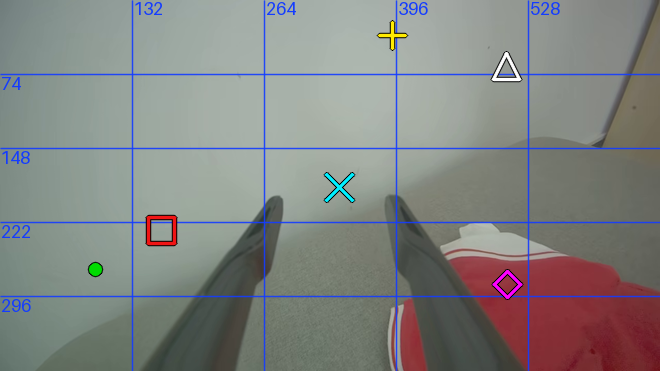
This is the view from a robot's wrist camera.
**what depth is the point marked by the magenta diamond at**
approx. 9.0 inches

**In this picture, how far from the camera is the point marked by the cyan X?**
approx. 22.7 inches

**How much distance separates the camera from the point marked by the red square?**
approx. 17.7 inches

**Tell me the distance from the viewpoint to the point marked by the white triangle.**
approx. 25.1 inches

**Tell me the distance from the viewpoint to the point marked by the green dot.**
approx. 16.9 inches

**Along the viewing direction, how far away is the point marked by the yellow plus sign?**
approx. 19.0 inches

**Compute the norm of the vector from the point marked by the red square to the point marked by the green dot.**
approx. 5.2 inches

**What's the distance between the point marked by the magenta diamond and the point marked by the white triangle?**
approx. 25.7 inches

